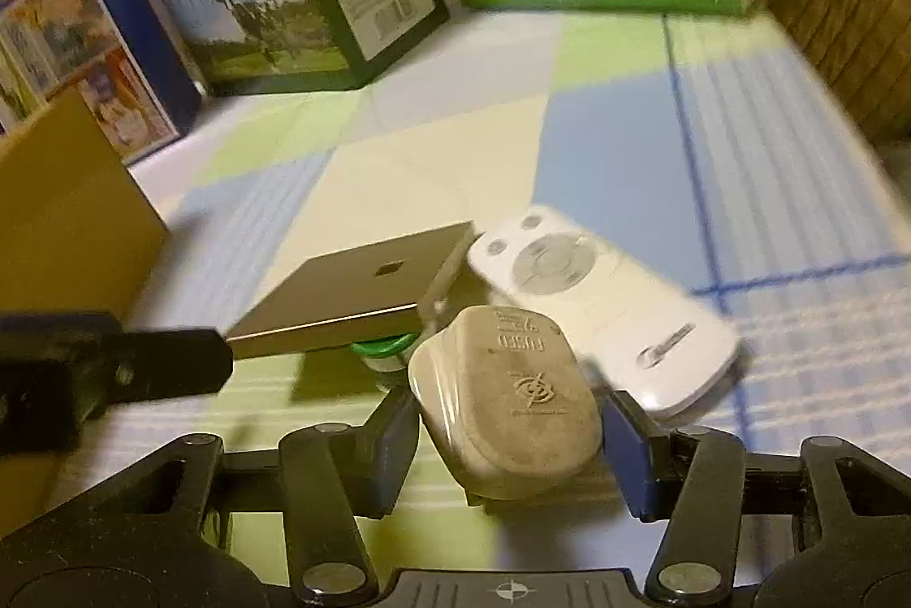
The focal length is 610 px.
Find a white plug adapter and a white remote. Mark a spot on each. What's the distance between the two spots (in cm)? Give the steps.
White plug adapter: at (507, 398), depth: about 12.6 cm
White remote: at (597, 301), depth: about 20.4 cm
Difference in the image plane: about 3.3 cm
Depth difference = 20.4 - 12.6 = 7.8 cm
Distance = sqrt(difference in the image plane^2 + depth difference^2) = sqrt(3.3^2 + 7.8^2) = 8.5 cm
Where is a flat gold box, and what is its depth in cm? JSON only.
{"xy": [358, 293], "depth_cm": 22.1}
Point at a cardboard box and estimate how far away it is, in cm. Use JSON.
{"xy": [17, 215], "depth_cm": 24.8}
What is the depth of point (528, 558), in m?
0.159
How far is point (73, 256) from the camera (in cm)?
28.8
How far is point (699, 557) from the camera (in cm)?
6.1
